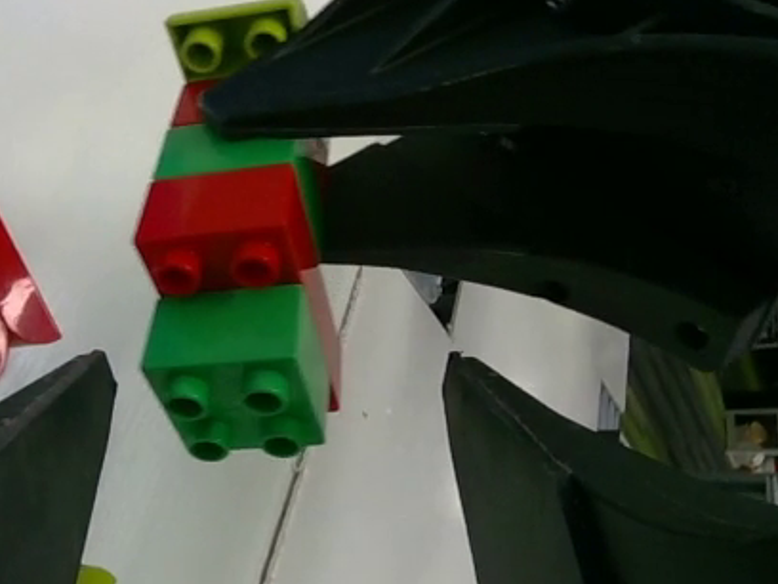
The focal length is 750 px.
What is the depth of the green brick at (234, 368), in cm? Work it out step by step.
Real size ≈ 3.2 cm
Endpoints: (227, 293), (242, 447)
Apparent size = sqrt((242 - 227)^2 + (447 - 293)^2) = 155 px
Distance from the camera = focal length * real size / apparent size = 750 * 3.2 / 155 = 15.5 cm
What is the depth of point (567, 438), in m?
0.098
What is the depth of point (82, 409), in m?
0.133
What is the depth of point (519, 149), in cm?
19.6
